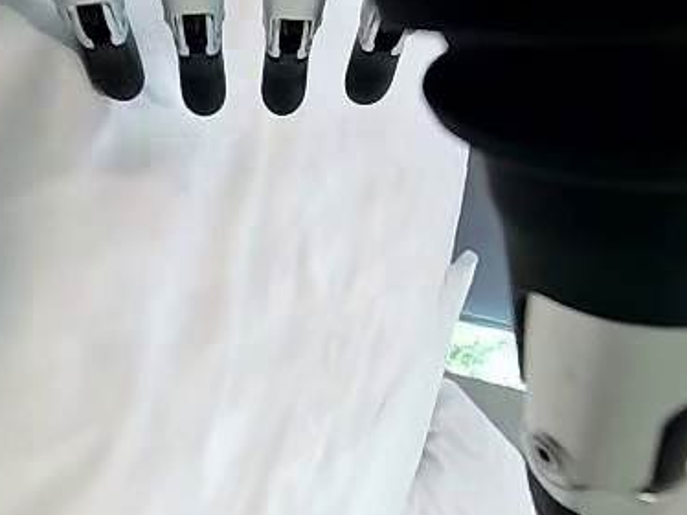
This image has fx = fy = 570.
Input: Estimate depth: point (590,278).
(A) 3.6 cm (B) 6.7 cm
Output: B
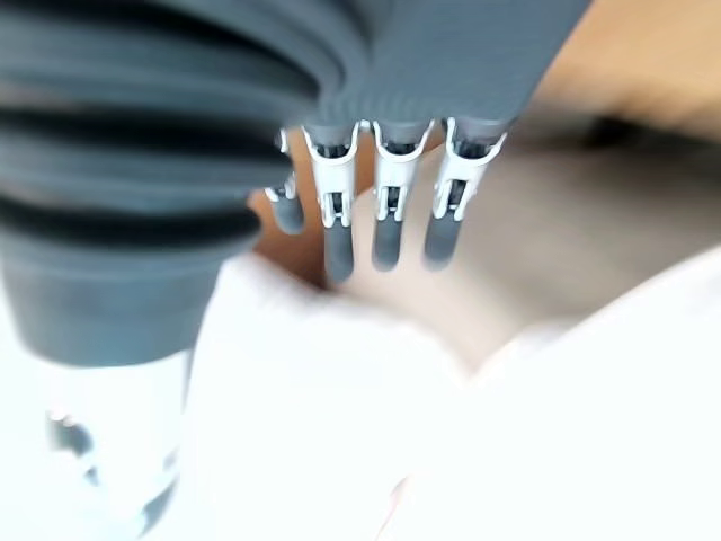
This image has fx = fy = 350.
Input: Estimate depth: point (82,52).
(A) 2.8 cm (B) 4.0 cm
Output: B
